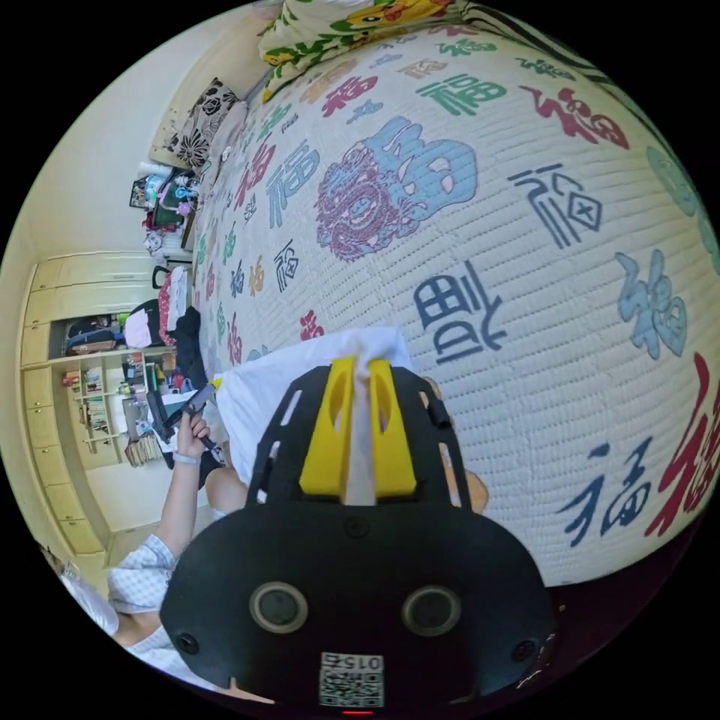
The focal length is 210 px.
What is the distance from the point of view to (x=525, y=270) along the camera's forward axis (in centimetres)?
10.3

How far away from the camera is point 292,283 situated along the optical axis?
24.3 centimetres

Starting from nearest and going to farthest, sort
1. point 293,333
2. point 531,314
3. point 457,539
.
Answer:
1. point 457,539
2. point 531,314
3. point 293,333

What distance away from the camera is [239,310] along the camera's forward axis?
362 millimetres

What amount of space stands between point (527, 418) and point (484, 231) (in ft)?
0.430

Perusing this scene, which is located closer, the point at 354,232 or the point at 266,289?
the point at 354,232

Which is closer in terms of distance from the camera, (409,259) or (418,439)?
(418,439)

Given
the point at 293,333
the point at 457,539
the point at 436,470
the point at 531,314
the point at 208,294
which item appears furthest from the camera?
the point at 208,294

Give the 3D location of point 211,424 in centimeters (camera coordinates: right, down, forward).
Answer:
(-48.0, 19.2, 56.4)

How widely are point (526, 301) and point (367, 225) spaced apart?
0.482 feet

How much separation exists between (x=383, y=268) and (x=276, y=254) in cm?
18.9

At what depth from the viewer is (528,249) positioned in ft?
0.324

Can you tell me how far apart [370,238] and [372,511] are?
0.637ft

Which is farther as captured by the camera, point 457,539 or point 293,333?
point 293,333

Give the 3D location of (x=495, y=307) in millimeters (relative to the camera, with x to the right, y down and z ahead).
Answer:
(89, -38, 119)

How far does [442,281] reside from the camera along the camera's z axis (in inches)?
5.40

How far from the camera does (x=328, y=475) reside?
0.203 ft

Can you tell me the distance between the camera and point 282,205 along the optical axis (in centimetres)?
24.9

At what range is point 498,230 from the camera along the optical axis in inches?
4.24

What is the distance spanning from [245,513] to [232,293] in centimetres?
45.7

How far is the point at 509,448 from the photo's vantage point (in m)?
0.118

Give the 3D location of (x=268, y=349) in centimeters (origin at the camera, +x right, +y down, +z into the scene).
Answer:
(-13.7, -2.4, 29.8)

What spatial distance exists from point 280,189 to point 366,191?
0.654 ft
